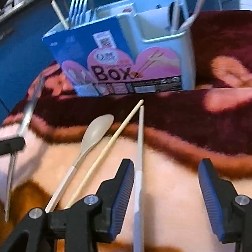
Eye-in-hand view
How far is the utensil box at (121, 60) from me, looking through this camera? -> Somewhere near 8.3 inches.
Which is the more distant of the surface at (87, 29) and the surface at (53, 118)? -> It would be the surface at (53, 118).
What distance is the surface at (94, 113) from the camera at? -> It's roughly 10.0 inches from the lens.
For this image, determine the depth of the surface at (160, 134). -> 7.5 inches from the camera.
